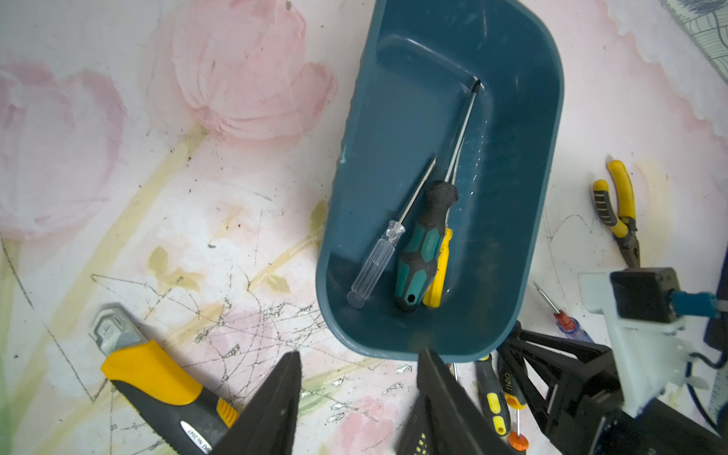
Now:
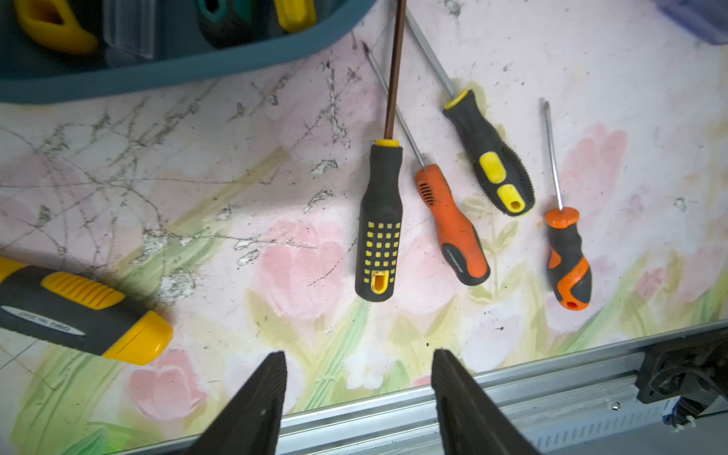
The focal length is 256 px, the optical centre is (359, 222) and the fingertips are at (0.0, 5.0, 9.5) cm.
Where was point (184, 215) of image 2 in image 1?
[315, 376]
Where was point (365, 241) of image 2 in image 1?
[417, 443]
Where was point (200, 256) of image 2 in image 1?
[307, 407]
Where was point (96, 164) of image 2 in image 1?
[287, 329]
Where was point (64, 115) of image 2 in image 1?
[290, 297]
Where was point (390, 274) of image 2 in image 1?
out of view
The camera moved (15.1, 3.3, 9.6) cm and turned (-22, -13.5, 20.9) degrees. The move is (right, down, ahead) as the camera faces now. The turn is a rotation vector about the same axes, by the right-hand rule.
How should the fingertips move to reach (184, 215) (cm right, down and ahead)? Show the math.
Match in image 1: (315, 376)
Lens distortion: small
With the camera's turn undone = (315, 376) rotated by (22, 13.5, -20.9) degrees = (411, 259)
Shift in x = 411 - 184 = 227 px
Pixels from centre = 411 - 359 = 52 px
Depth = (focal length * move right - pixels from centre * move ahead) / shift = (256 * 15.1 - 52 * 9.6) / 227 = (3865.6 - 499.2) / 227 = 3366.4 / 227 = 14.8 cm
Right of the camera = (x - centre x) * depth / focal length = (184 - 359) * 14.8 / 256 = -10.1 cm
Down from the camera = (y - centre y) * depth / focal length = (215 - 222) * 14.8 / 256 = -0.4 cm
Offset = (right, down, depth) - fingertips = (-10.1, -0.4, 14.8) - (0.0, 5.0, 9.5) = (-10.1, -5.4, 5.3) cm
If I closed now, would that point be between the fingertips? no
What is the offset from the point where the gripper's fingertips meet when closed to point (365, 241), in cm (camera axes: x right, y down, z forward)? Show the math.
Match in image 1: (417, 443)
Lens distortion: small
With the camera's turn undone = (417, 443) rotated by (22, 13.5, -20.9) degrees = (519, 285)
Shift in x = 519 - 365 = 154 px
Pixels from centre = 519 - 359 = 160 px
Depth = (focal length * move right - pixels from centre * move ahead) / shift = (256 * 15.1 - 160 * 9.6) / 154 = (3865.6 - 1536) / 154 = 2329.6 / 154 = 15.1 cm
Right of the camera = (x - centre x) * depth / focal length = (365 - 359) * 15.1 / 256 = 0.4 cm
Down from the camera = (y - centre y) * depth / focal length = (241 - 222) * 15.1 / 256 = 1.1 cm
Offset = (right, down, depth) - fingertips = (0.4, 1.1, 15.1) - (0.0, 5.0, 9.5) = (0.4, -3.9, 5.6) cm
If I closed now, would that point be between the fingertips? no
